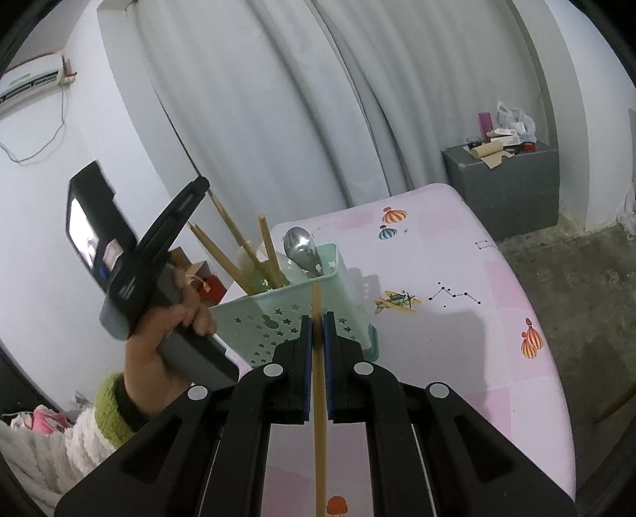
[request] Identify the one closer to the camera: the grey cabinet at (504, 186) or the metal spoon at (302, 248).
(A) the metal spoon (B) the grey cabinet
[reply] (A) the metal spoon
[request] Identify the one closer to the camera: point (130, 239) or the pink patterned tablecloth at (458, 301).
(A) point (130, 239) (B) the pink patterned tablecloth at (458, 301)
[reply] (A) point (130, 239)
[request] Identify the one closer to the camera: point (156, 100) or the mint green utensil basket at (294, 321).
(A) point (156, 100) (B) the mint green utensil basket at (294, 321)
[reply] (B) the mint green utensil basket at (294, 321)
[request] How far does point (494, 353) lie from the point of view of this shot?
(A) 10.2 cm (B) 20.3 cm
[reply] (B) 20.3 cm
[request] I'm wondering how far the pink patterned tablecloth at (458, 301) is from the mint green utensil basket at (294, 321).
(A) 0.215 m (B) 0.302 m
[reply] (A) 0.215 m
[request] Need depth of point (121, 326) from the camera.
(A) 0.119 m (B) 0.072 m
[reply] (A) 0.119 m
